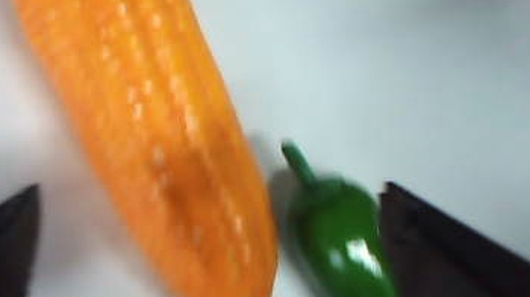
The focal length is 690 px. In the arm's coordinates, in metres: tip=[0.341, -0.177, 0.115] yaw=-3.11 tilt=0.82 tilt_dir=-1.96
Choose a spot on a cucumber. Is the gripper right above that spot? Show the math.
Cucumber: pixel (358, 288)
Where the gripper would land: (91, 257)
Gap right in the image ≈ 0.075 m
Gap up in the image ≈ -0.009 m
Image right, in the arm's axes = (cos(yaw), sin(yaw)) = (cos(-3.11), sin(-3.11)) = (-1.000, -0.032)
Image up, in the arm's axes = (-sin(yaw), cos(yaw)) = (0.032, -1.000)
Move = gap right × image right + gap up × image up = 0.075 × (-1.000, -0.032) + (-0.009) × (0.032, -1.000) = (-0.075, 0.007) m
Target = tip + move = (0.341, -0.177) + (-0.075, 0.007) = (0.266, -0.170) m
Length of the move = √((-0.075)² + 0.007²) = 0.075 m
Lined up (within 0.02 m)? 0.075 ≥ 0.02, so no
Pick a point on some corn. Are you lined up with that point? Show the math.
Corn: pixel (138, 159)
Where the gripper would land: (91, 257)
Gap right in the image ≈ 0.003 m
Gap up in the image ≈ 0.022 m
Image right, in the arm's axes = (cos(yaw), sin(yaw)) = (cos(-3.11), sin(-3.11)) = (-1.000, -0.032)
Image up, in the arm's axes = (-sin(yaw), cos(yaw)) = (0.032, -1.000)
Move = gap right × image right + gap up × image up = 0.003 × (-1.000, -0.032) + 0.022 × (0.032, -1.000) = (-0.002, -0.022) m
Target = tip + move = (0.341, -0.177) + (-0.002, -0.022) = (0.339, -0.199) m
Length of the move = √((-0.002)² + (-0.022)²) = 0.022 m
Lined up (within 0.02 m)? 0.022 ≥ 0.02, so no
